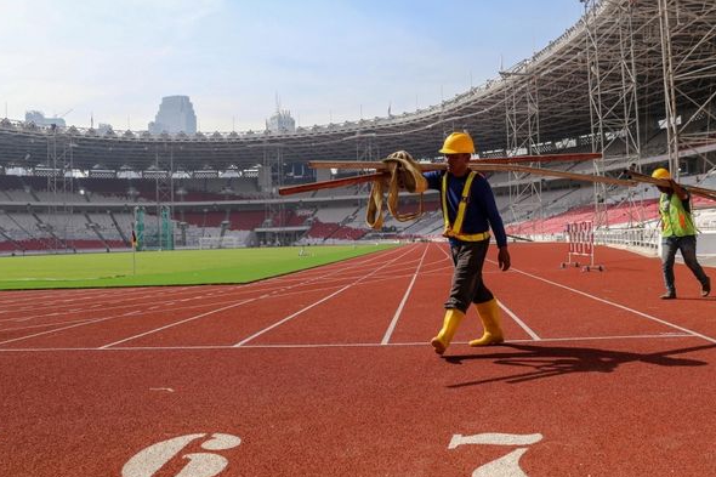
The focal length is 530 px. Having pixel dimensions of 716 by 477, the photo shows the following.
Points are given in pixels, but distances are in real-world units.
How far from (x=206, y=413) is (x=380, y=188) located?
2.51 meters

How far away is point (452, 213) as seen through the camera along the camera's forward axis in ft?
17.3

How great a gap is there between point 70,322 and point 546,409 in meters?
8.31

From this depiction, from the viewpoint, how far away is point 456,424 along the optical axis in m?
3.35

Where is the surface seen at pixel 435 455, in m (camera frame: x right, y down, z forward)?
(0.42, 1.17, 2.87)

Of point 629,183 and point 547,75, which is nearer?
point 629,183

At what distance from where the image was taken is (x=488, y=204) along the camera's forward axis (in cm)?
523

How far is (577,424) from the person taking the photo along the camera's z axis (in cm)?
327

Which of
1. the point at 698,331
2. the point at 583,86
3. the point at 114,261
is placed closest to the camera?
the point at 698,331

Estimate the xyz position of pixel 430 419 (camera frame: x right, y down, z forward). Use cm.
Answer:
(47, 118, 347)

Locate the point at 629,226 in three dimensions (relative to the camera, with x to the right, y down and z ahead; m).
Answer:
(15.89, -0.72, 30.55)

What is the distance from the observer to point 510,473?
8.58 feet

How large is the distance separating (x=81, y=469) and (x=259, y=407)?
4.09 feet

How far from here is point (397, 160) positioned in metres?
4.84

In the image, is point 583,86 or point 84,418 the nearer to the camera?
point 84,418

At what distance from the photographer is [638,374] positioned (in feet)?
14.2

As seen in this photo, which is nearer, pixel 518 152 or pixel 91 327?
pixel 91 327

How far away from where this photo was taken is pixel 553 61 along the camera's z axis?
38581 mm

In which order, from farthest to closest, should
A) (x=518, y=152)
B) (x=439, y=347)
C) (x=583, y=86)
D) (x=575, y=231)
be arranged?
(x=518, y=152) > (x=583, y=86) > (x=575, y=231) > (x=439, y=347)

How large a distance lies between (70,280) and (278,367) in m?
16.2

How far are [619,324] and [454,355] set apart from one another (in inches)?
107

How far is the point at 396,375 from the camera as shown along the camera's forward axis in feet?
15.2

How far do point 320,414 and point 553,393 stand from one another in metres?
1.73
